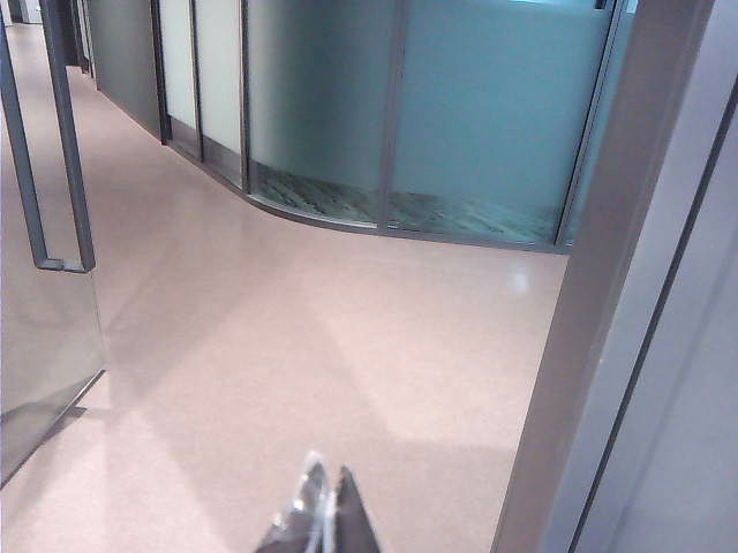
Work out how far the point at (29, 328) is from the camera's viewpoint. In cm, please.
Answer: Relative to the camera, the point at (29, 328) sits at a depth of 148.9 cm.
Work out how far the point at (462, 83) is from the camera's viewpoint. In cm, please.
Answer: Relative to the camera, the point at (462, 83) sits at a depth of 259.4 cm.
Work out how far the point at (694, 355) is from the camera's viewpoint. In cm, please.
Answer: Relative to the camera, the point at (694, 355) sits at a depth of 33.1 cm.
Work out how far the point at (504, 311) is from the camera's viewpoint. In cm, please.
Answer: Relative to the camera, the point at (504, 311) sits at a depth of 219.5 cm.
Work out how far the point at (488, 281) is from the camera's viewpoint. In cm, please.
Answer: Relative to the camera, the point at (488, 281) sits at a depth of 244.9 cm.
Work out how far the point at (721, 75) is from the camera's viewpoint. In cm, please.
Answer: Relative to the camera, the point at (721, 75) sits at a depth of 25.9 cm.
